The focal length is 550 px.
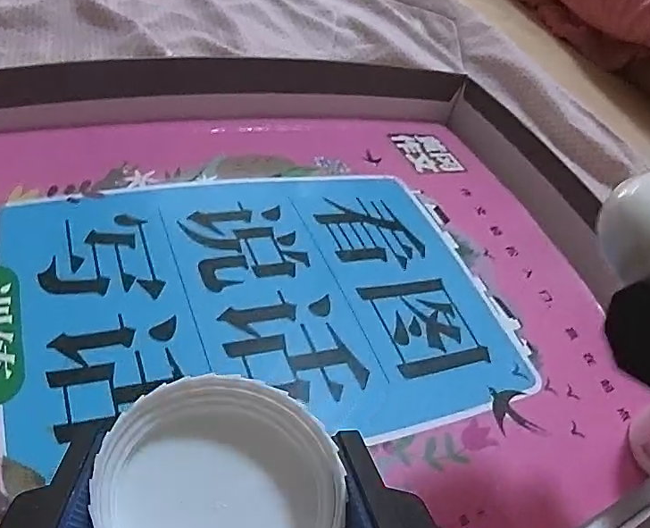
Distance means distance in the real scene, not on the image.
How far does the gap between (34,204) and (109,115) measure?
0.060 metres

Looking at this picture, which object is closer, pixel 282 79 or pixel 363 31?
pixel 282 79

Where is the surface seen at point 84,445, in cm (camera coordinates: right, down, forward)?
(-4.8, 3.7, 9.9)

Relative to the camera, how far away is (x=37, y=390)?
127mm

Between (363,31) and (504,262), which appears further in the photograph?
(363,31)

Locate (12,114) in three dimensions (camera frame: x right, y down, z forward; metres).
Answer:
(-0.126, -0.064, 0.196)

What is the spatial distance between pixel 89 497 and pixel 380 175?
18.7 centimetres

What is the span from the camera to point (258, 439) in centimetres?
11.3

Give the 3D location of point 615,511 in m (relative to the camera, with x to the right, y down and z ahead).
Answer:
(0.099, 0.076, 0.149)

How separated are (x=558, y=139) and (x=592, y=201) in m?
0.156

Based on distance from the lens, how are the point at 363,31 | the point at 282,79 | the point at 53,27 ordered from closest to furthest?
the point at 282,79, the point at 53,27, the point at 363,31

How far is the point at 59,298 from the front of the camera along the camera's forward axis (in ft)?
0.492

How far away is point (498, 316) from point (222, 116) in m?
0.146

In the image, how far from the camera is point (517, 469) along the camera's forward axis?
0.501 feet

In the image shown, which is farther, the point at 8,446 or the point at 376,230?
the point at 376,230

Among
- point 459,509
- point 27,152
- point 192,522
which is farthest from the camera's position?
point 27,152

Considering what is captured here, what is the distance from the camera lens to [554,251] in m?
0.240

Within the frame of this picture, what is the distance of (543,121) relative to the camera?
14.85 inches

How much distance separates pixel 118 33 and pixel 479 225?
232 mm

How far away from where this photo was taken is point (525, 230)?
246 mm

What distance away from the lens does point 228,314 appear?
0.538 feet

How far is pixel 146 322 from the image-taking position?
6.03 inches

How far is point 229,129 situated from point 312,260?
0.084 metres
